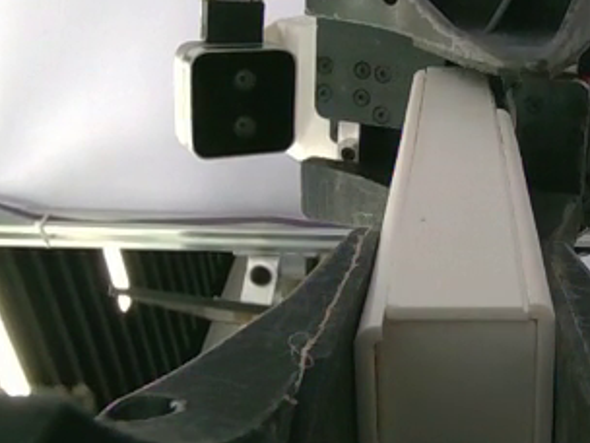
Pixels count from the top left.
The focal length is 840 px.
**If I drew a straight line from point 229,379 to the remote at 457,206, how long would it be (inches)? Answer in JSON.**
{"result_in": 2.6}

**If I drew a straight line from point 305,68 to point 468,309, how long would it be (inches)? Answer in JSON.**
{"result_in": 9.1}

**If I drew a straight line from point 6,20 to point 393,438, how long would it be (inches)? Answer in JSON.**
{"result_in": 32.7}

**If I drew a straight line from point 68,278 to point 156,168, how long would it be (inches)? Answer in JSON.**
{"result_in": 121.0}

